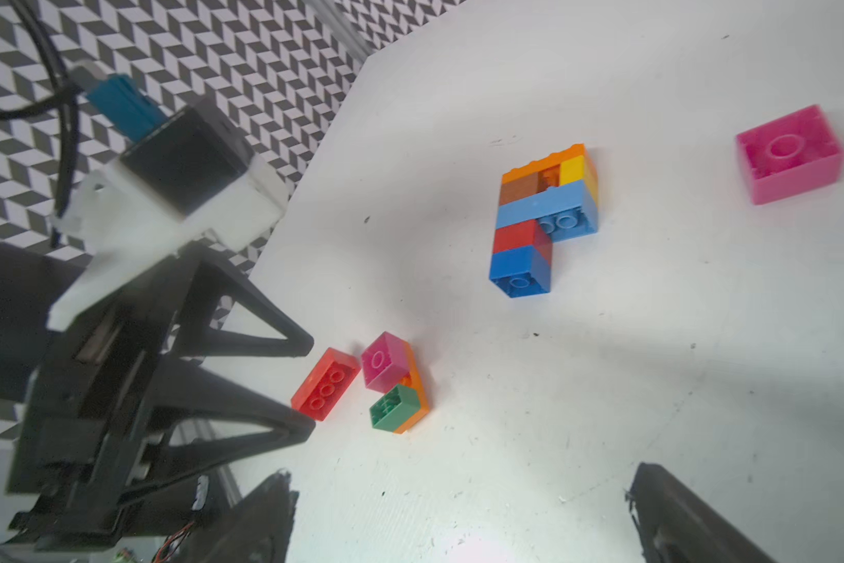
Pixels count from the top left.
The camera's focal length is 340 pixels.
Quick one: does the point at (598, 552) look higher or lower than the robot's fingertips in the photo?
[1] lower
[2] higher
1
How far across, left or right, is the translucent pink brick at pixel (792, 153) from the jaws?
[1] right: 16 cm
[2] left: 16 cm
1
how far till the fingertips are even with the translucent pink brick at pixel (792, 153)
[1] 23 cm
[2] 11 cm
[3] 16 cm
2
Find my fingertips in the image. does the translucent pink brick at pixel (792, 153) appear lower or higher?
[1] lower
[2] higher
2
